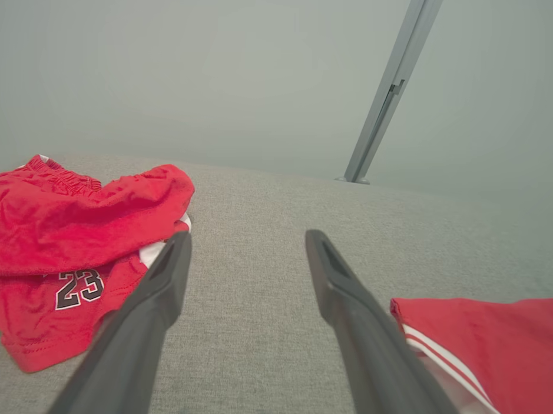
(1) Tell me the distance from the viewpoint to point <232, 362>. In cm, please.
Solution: Around 20.7 cm
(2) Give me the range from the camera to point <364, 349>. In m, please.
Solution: Around 0.068 m
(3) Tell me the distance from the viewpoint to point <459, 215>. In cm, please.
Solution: Around 47.0 cm
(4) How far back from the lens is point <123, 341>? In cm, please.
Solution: Around 6.4 cm
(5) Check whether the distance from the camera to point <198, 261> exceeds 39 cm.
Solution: No
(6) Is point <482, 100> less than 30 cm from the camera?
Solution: No
